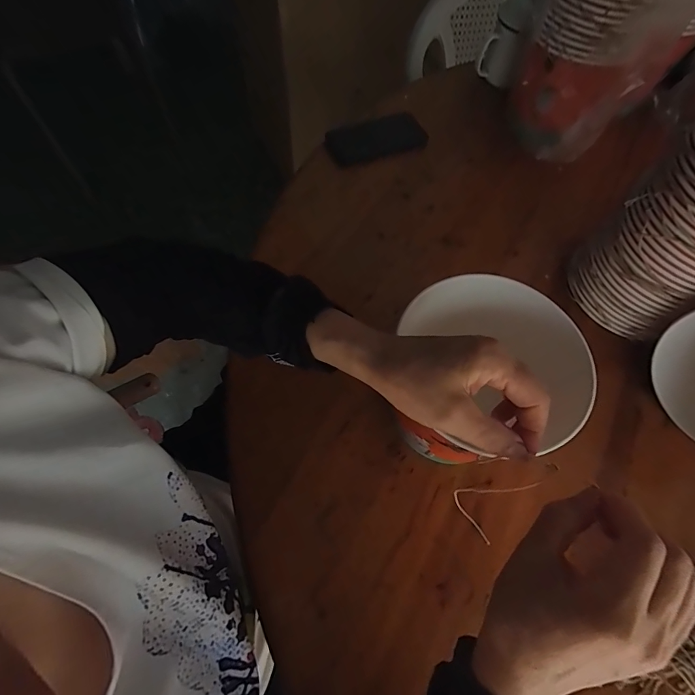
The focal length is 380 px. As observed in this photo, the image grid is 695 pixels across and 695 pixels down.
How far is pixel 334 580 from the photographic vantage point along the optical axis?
1.162ft

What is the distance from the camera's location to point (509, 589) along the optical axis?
0.218 meters

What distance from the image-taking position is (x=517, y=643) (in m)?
0.205

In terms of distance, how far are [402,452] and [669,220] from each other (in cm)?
35.0

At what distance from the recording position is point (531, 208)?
595mm

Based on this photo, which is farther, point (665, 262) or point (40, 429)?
point (665, 262)

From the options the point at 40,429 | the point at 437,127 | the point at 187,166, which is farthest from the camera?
the point at 187,166

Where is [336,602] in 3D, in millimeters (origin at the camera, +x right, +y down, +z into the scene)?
(-10, 232, 346)

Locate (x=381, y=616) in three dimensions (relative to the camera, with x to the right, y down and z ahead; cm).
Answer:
(3.1, 24.0, 33.9)

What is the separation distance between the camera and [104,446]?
245 millimetres

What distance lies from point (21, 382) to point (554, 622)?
31.3cm

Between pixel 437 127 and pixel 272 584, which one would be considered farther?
pixel 437 127

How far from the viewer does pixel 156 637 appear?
24.2 cm

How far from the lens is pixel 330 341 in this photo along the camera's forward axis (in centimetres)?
26.3

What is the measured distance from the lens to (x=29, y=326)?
23.1 cm

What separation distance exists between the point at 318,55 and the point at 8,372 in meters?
1.517

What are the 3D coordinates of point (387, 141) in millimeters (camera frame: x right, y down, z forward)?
(67, -344, 635)

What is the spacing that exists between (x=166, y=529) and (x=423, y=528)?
23.4 cm

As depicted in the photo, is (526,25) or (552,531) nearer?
(552,531)

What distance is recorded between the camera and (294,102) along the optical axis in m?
1.457

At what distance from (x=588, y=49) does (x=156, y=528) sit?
2.387 ft

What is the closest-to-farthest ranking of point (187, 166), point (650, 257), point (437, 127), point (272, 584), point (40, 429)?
point (40, 429), point (272, 584), point (650, 257), point (437, 127), point (187, 166)

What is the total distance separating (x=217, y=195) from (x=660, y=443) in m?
1.734
